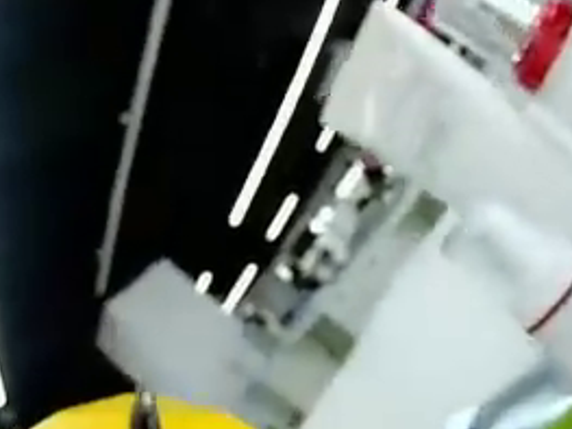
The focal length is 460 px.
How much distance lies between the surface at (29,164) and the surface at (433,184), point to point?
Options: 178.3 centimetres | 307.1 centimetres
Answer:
307.1 centimetres
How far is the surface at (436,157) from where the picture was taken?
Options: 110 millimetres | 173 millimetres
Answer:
173 millimetres
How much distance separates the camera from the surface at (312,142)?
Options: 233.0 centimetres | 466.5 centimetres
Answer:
466.5 centimetres
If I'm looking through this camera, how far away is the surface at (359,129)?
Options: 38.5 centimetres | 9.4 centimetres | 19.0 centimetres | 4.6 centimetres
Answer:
19.0 centimetres
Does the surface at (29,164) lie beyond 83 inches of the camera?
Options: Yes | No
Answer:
Yes
